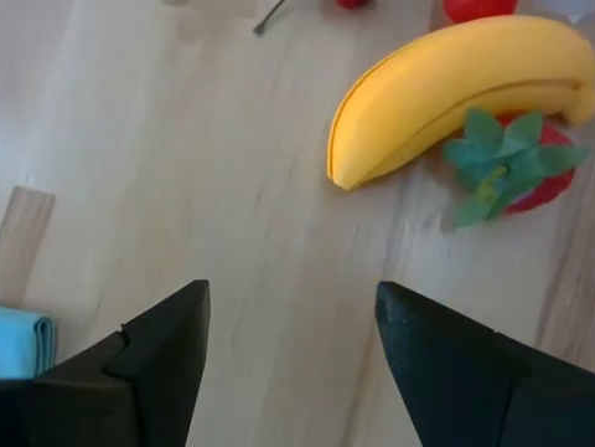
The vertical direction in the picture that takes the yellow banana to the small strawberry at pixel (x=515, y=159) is down.
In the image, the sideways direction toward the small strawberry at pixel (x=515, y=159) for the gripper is right.
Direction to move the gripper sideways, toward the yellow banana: right.
